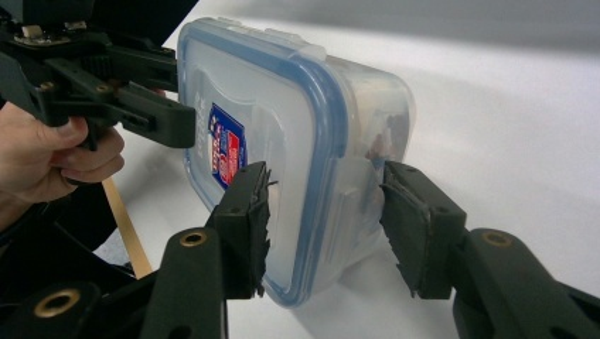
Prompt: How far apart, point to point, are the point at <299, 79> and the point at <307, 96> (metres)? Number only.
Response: 0.006

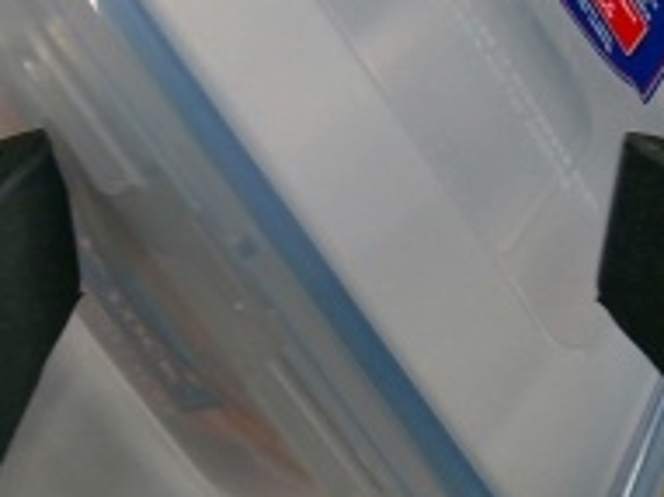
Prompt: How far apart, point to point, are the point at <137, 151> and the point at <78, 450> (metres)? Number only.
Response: 0.067

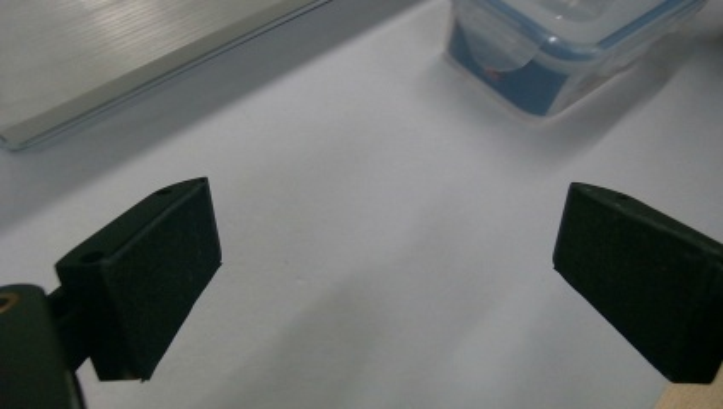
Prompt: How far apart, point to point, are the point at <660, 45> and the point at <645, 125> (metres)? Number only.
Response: 0.083

